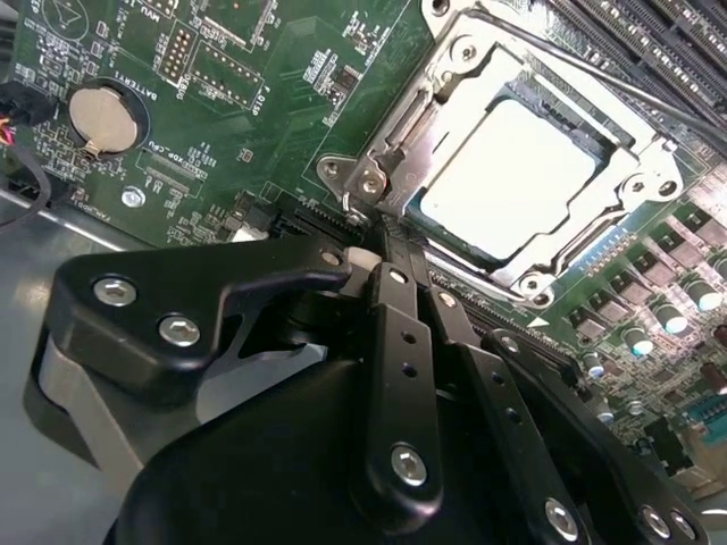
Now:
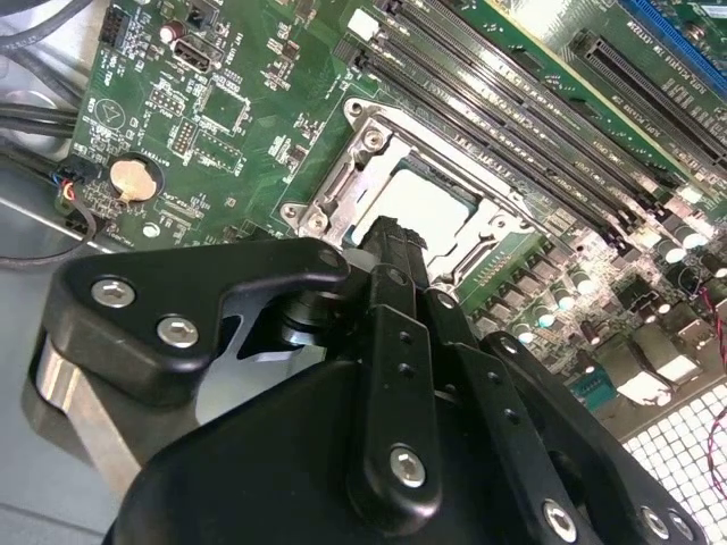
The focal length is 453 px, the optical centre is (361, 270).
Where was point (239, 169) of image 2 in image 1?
[258, 105]
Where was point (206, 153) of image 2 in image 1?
[210, 79]
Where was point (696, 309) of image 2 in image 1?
out of view
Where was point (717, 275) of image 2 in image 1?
out of view
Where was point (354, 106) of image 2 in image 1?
[438, 1]
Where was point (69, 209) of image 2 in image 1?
[16, 166]
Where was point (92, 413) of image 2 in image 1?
on the gripper
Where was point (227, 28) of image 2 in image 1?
out of view
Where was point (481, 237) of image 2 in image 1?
[604, 207]
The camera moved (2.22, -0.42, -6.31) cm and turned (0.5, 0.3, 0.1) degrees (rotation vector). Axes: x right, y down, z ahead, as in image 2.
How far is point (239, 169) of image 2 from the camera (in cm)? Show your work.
Same point in image 1: (258, 105)
Lens distortion: small
Corrected for the turn = (258, 105) rotated by (-0.5, -0.3, -0.1) degrees = (256, 109)
Shift in y = 109 - 169 = -60 px
Pixels from centre = 109 - 270 = -161 px
Depth = (focal length * move down - pixels from centre * move ahead) / shift = (453 * (-0.42) - (-161) * (-6.31)) / (-60) = (-190.26 - 1015.91) / (-60) = -1206.17 / (-60) = 20.1 cm
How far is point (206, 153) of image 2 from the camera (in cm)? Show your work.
Same point in image 1: (210, 79)
Lens distortion: small
Corrected for the turn = (210, 79) rotated by (-0.5, -0.3, -0.1) degrees = (208, 84)
Shift in y = 84 - 153 = -69 px
Pixels from centre = 84 - 270 = -186 px
Depth = (focal length * move down - pixels from centre * move ahead) / shift = (453 * (-0.42) - (-186) * (-6.31)) / (-69) = (-190.26 - 1173.66) / (-69) = -1363.92 / (-69) = 19.8 cm
